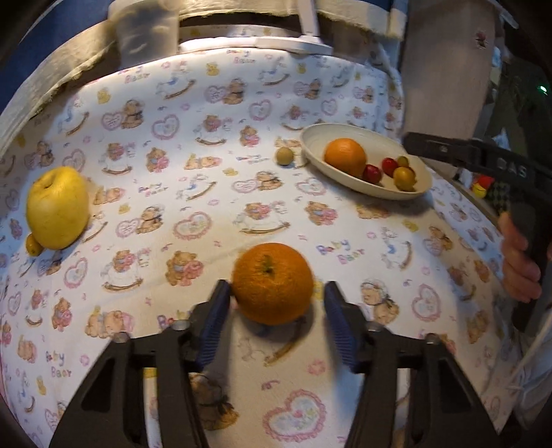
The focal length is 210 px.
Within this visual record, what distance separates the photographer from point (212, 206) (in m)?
0.198

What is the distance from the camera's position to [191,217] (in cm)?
18.7

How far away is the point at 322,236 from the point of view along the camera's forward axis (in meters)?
0.180

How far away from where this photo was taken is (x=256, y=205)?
20.3 centimetres

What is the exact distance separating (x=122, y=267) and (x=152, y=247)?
0.034 m

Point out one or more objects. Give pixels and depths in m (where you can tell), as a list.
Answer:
- small greenish fruit [285, 156]: 0.245 m
- loose orange [272, 283]: 0.107 m
- big yellow fruit [56, 207]

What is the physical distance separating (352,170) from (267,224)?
0.110 metres

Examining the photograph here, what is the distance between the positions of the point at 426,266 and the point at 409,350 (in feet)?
0.445

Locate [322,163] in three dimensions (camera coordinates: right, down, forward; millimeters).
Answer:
(50, -72, 216)

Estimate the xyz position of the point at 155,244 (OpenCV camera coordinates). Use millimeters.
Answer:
(-104, 12, 162)

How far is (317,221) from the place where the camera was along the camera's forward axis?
0.192 metres

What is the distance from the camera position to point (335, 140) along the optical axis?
8.29 inches

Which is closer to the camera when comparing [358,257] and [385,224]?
[358,257]

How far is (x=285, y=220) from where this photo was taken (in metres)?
0.191

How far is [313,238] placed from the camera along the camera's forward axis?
0.177 metres

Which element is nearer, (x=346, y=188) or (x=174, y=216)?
(x=174, y=216)

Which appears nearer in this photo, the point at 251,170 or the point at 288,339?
the point at 288,339

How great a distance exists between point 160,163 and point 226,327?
0.219 metres
